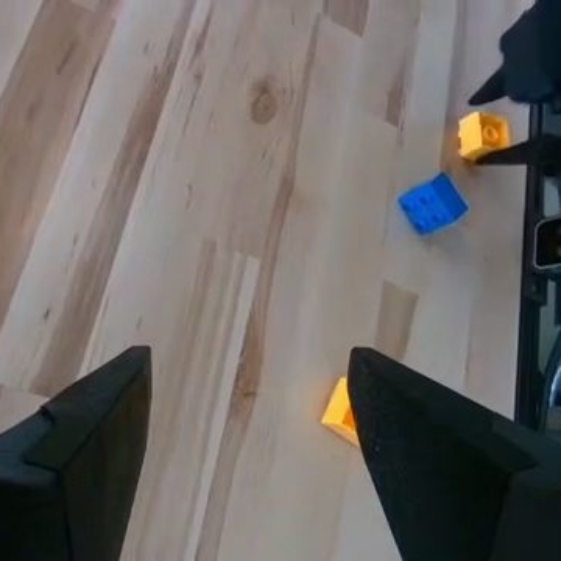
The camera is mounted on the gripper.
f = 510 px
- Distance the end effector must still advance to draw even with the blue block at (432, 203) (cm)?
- 25.0 centimetres
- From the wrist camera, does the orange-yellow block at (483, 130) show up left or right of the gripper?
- right
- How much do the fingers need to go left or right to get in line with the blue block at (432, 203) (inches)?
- 5.5 inches to the right
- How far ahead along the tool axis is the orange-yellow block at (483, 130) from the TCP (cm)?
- 30.8 centimetres
